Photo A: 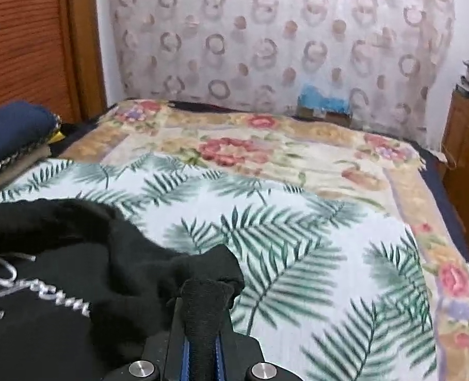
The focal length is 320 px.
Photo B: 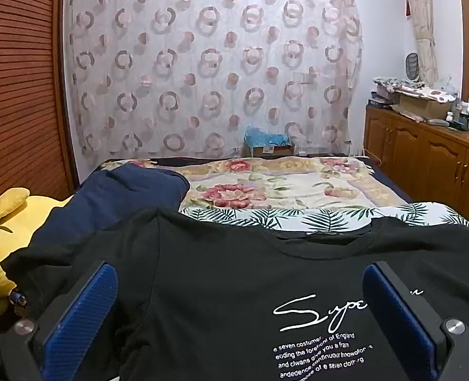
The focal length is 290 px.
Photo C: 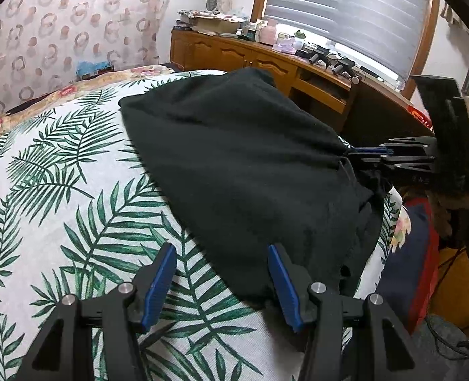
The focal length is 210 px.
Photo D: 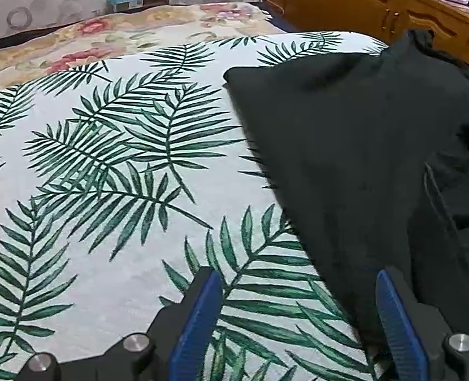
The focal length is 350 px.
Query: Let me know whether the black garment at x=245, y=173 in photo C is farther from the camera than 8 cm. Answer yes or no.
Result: yes
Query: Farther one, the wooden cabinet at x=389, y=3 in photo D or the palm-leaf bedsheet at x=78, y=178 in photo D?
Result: the wooden cabinet
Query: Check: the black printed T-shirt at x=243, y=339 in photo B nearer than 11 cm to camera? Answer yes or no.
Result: no
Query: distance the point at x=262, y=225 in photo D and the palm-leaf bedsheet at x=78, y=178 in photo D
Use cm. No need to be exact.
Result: 13 cm
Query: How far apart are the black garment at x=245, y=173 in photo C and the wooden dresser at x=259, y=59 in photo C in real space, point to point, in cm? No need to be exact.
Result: 139 cm
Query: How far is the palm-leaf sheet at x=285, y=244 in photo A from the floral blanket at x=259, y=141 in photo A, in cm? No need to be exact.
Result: 95 cm
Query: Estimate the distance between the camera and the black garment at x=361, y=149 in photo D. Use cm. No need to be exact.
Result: 24 cm
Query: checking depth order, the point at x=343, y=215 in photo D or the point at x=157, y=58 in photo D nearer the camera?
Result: the point at x=343, y=215 in photo D
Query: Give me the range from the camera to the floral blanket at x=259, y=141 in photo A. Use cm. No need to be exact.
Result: 122 cm
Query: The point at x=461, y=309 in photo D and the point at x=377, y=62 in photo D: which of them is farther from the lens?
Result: the point at x=377, y=62 in photo D
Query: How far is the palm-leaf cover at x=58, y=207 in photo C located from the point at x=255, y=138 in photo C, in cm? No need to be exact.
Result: 21 cm
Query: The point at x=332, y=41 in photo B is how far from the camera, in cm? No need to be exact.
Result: 194 cm
